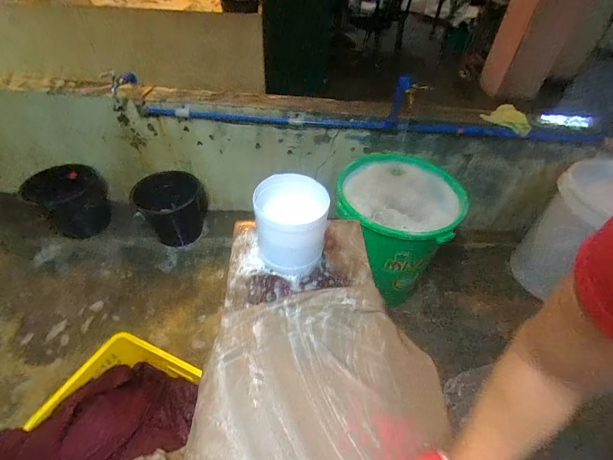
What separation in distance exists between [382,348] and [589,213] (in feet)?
3.402

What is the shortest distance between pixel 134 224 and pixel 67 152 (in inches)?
17.76

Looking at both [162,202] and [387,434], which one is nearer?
[387,434]

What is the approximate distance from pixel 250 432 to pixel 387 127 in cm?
120.1

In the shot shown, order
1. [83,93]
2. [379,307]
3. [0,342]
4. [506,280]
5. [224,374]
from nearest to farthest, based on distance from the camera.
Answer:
[224,374]
[379,307]
[0,342]
[83,93]
[506,280]

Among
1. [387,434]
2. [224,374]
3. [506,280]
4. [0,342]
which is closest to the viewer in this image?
[387,434]

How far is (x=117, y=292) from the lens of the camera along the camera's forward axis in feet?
4.454

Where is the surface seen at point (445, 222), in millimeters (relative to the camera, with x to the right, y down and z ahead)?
(470, -26, 1030)

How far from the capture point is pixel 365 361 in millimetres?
562

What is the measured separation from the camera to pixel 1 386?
107.0 centimetres

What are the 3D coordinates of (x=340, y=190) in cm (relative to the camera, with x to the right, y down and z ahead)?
(12.2, -13.9, 108.5)

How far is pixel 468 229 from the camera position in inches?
65.28

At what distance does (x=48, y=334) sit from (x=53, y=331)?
17mm

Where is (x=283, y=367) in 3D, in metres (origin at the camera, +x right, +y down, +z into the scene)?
(-0.041, 0.245, 0.546)

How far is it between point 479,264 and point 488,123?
712 millimetres

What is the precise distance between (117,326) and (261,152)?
973 millimetres

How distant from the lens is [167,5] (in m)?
2.189

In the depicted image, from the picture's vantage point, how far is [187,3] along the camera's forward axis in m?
2.182

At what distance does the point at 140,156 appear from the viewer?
1486 millimetres

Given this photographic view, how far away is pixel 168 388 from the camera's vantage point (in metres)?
0.916

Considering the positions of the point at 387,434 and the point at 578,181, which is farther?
the point at 578,181

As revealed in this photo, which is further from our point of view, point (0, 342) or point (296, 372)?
point (0, 342)

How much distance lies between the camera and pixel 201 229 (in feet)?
5.195
